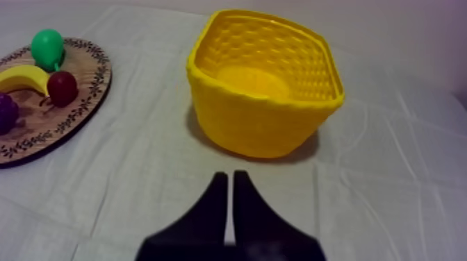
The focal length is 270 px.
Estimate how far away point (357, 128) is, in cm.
41.7
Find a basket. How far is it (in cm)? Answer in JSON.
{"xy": [260, 104], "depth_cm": 25.3}
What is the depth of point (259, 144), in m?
0.31
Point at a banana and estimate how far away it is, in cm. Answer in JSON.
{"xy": [22, 77], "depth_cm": 31.7}
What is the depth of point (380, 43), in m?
0.59
